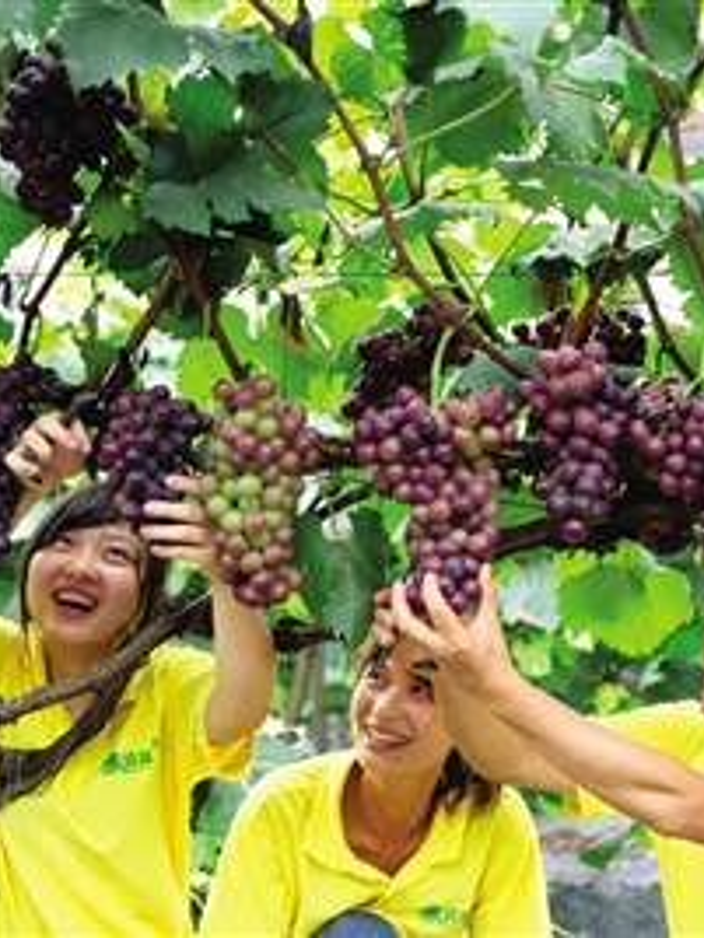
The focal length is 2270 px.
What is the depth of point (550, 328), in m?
2.334
